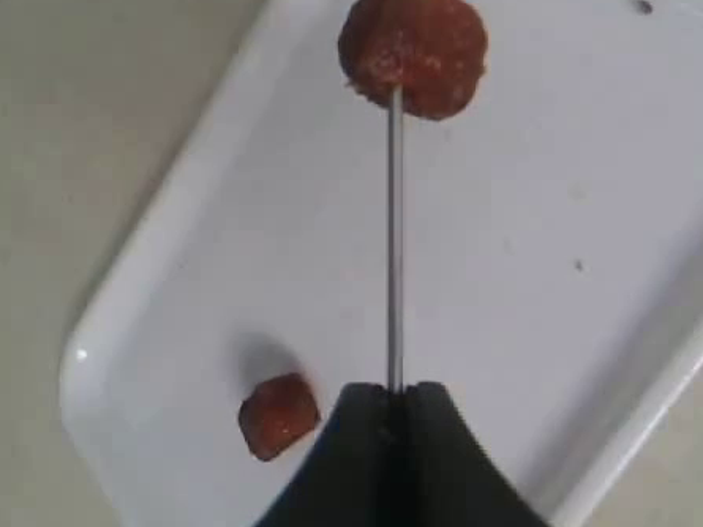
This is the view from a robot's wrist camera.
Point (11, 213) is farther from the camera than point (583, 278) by 16.5 cm.
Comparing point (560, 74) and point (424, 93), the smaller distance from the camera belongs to point (424, 93).
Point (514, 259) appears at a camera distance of 22.7 cm.
